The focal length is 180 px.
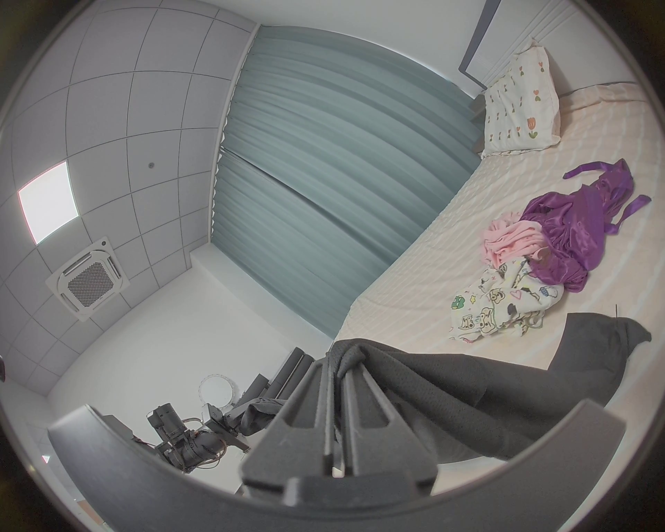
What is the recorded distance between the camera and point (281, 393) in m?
1.986

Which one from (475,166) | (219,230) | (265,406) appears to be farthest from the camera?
(219,230)

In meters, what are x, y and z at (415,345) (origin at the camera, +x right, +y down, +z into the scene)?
(0.268, 0.252, 0.514)

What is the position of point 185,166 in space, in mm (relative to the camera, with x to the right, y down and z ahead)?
(-1777, -1209, 1614)

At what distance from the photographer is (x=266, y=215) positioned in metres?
2.131

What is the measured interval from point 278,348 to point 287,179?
2.452 meters

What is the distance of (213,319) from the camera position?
98.30 inches

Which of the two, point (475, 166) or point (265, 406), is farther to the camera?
point (475, 166)

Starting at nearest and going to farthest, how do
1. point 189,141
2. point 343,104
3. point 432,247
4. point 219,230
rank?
point 432,247, point 343,104, point 189,141, point 219,230

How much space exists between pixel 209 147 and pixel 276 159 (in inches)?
40.89

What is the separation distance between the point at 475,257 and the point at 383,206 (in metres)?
1.169

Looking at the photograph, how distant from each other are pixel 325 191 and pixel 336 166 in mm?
269

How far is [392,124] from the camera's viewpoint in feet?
3.829

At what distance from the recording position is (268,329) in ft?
8.611

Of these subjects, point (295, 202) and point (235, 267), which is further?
point (235, 267)

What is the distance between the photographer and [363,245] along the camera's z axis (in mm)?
1817

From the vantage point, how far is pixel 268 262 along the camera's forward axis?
255.3 cm

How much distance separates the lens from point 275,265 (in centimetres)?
252.2

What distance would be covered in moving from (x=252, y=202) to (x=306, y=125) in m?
1.149

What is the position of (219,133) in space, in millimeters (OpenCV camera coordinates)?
(-1417, -1668, 1707)

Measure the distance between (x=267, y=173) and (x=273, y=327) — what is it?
2.098 meters

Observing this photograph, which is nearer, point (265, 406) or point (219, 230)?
point (265, 406)

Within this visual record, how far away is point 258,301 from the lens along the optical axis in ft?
8.864
